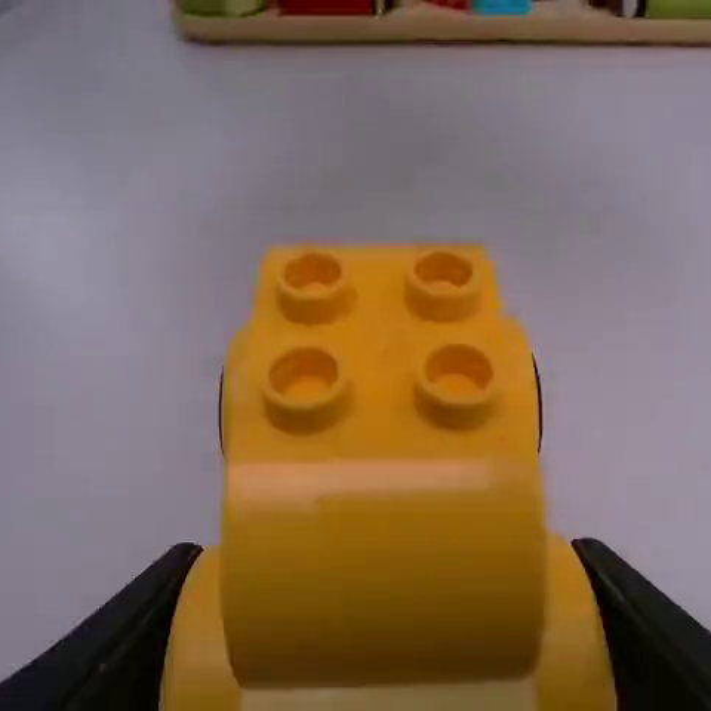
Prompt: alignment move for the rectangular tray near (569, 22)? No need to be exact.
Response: Right 4 inches, then up 4 inches.

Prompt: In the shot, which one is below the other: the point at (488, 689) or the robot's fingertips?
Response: The point at (488, 689).

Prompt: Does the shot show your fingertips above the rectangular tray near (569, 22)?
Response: No.

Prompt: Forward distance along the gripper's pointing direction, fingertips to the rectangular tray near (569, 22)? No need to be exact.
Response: 13 inches.

